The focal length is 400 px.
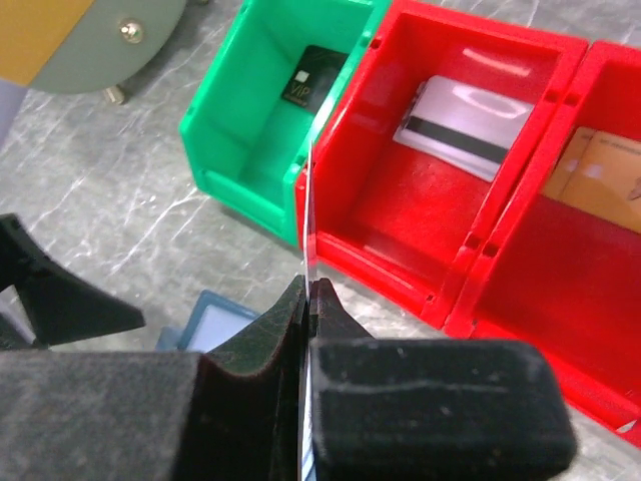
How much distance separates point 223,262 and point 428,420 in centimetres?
35.4

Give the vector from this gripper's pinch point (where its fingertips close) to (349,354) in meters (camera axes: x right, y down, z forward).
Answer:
(0.005, -0.007, -0.116)

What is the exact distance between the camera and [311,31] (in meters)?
0.336

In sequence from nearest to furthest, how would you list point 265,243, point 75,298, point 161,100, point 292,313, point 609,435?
point 292,313 → point 609,435 → point 75,298 → point 265,243 → point 161,100

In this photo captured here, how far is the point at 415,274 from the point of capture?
29.7 cm

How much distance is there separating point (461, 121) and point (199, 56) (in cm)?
29.5

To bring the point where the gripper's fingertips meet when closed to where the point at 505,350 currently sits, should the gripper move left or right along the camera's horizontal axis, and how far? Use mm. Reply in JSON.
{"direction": "right", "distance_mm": 18}

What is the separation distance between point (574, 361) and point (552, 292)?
4.5 cm

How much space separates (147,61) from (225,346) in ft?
1.445

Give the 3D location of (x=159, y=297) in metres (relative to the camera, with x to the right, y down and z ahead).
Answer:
(-0.168, 0.059, 0.391)

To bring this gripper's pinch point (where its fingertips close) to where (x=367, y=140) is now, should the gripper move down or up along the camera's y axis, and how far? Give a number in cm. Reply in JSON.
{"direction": "up", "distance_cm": 8.8}

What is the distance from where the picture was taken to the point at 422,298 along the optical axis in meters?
0.250

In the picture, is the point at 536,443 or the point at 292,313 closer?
the point at 536,443

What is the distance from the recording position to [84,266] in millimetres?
442

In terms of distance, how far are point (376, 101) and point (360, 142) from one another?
0.099 ft

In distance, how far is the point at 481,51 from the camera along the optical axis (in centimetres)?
24.8

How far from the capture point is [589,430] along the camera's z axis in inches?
9.47

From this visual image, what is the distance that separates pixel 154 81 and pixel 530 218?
41.6cm

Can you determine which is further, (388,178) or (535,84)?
(388,178)

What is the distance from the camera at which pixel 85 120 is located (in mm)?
484

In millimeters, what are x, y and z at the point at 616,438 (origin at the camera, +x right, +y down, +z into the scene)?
(174, 121, 235)

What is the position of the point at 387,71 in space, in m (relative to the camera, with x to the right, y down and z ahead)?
(0.041, -0.114, 0.269)

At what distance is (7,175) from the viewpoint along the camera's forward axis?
0.531m

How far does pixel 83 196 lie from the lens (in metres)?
0.462

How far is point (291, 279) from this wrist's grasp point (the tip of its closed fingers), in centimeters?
19.1

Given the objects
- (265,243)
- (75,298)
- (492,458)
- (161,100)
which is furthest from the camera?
(161,100)

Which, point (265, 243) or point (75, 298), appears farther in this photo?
point (265, 243)
